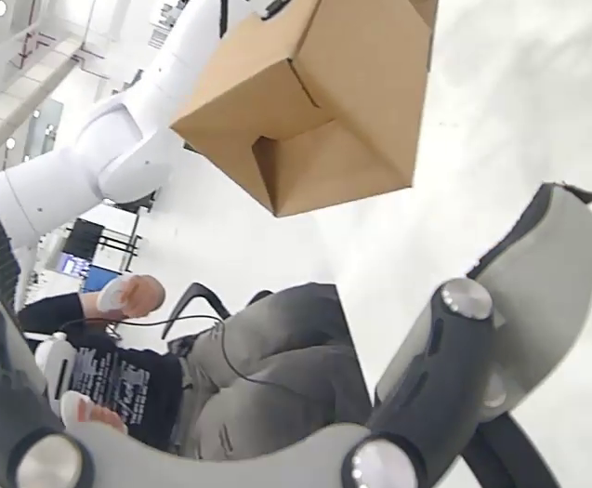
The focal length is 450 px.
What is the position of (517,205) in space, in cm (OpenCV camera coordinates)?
(17.2, -3.2, 36.6)

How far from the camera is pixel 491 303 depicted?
82 millimetres

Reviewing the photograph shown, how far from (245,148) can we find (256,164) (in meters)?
0.014

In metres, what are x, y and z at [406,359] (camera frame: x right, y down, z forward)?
(0.019, 0.019, 0.084)

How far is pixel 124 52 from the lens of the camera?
5.748 m

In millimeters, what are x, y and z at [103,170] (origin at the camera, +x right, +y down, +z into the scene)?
(-218, -82, 470)

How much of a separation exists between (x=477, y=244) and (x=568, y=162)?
99 mm

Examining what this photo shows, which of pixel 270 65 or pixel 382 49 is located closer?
pixel 270 65

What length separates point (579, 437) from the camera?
295mm

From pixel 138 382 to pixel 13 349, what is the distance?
37.35 inches

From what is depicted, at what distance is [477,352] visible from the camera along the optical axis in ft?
0.258

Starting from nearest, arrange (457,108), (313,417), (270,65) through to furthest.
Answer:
(270,65) < (457,108) < (313,417)

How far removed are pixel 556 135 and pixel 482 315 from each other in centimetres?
32.3

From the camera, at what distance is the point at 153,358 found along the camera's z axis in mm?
1017

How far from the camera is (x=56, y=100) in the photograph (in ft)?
18.552

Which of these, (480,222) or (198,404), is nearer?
(480,222)

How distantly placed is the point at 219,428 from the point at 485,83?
80.4cm

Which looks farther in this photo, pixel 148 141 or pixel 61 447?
pixel 148 141

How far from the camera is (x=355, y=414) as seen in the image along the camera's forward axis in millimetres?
860

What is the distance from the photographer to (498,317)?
3.34 inches

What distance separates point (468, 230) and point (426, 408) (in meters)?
0.364

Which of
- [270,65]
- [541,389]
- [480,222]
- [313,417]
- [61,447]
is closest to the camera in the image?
[61,447]

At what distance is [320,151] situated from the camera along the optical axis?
0.211 m
